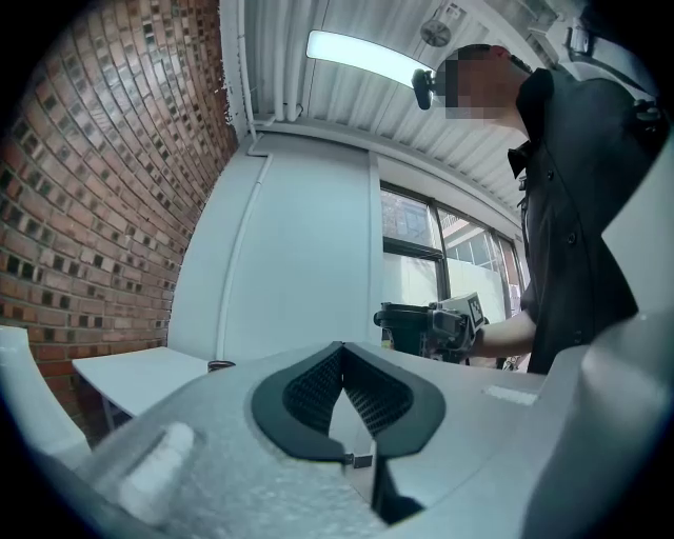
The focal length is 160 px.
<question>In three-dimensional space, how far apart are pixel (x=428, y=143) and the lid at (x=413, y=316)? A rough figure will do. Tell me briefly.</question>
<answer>Best guess: 84in.</answer>
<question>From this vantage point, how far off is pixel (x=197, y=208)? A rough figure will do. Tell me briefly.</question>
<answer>Approximately 34in.</answer>
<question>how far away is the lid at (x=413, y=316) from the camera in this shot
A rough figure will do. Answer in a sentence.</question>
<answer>Its depth is about 8in.</answer>
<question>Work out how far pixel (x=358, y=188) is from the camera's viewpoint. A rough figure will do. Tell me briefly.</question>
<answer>Roughly 50in from the viewpoint.</answer>
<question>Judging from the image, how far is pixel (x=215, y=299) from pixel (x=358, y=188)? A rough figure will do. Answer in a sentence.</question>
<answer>My estimate is 53in.</answer>
